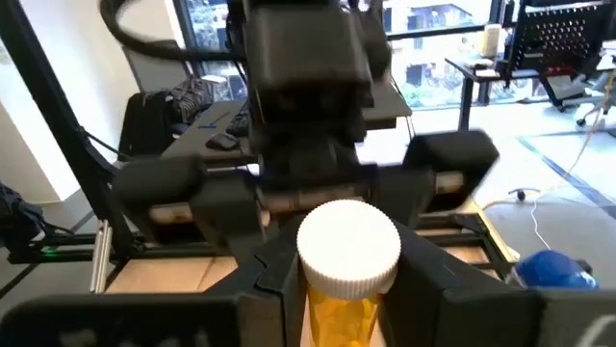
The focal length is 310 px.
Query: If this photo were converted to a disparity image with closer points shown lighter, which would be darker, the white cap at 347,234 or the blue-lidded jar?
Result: the blue-lidded jar
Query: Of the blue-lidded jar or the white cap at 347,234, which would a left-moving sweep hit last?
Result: the white cap
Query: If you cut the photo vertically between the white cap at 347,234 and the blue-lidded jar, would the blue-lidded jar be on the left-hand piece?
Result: no
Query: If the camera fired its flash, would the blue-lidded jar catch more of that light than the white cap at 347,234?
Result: no
